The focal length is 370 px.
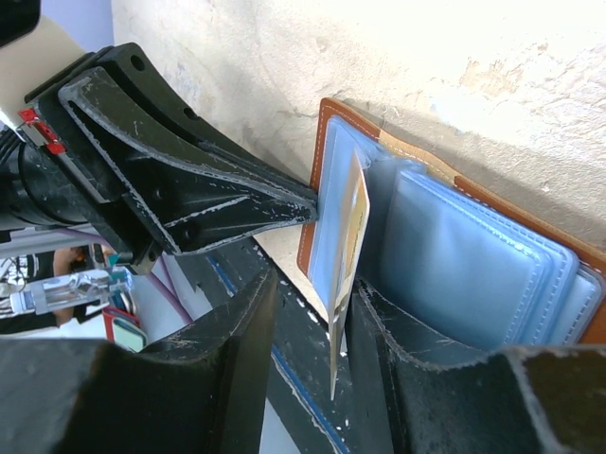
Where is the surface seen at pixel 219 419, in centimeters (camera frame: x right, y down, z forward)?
(-1.5, 3.1, 6.2)

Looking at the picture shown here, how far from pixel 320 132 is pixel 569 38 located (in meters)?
0.11

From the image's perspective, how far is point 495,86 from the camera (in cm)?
12.2

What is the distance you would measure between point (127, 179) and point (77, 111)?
0.03m

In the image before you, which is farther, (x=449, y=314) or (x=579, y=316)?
(x=449, y=314)

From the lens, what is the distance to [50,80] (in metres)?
0.15

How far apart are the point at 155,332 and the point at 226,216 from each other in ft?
1.59

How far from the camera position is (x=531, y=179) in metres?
0.12

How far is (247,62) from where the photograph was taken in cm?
24.2

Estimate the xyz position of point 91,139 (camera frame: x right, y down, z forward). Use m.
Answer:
(-0.093, -0.040, 0.157)

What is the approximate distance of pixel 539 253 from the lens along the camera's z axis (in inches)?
3.86

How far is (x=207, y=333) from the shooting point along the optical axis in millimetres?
82

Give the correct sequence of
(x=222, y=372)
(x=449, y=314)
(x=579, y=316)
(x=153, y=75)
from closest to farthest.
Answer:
1. (x=222, y=372)
2. (x=579, y=316)
3. (x=449, y=314)
4. (x=153, y=75)

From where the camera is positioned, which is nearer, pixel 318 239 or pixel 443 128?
pixel 443 128

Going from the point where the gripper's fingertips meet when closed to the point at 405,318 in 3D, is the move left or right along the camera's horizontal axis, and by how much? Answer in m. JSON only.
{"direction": "right", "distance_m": 0.025}

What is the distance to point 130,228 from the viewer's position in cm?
19.5

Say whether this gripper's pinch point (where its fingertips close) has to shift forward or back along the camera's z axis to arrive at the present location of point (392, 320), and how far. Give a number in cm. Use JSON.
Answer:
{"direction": "back", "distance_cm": 5.8}

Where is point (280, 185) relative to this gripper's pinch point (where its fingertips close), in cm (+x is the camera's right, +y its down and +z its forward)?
(-1.4, -4.2, 4.1)

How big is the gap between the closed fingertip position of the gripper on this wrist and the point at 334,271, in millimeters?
23

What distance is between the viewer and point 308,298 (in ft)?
0.78

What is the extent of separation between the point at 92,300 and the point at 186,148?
629mm

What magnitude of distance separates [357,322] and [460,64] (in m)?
0.10

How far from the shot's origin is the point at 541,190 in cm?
11.6

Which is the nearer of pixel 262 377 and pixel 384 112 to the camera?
pixel 262 377

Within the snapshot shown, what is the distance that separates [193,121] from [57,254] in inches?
65.93

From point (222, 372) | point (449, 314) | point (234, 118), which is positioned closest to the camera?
point (222, 372)

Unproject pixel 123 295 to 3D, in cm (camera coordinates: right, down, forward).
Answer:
(-35.8, 12.0, 70.9)
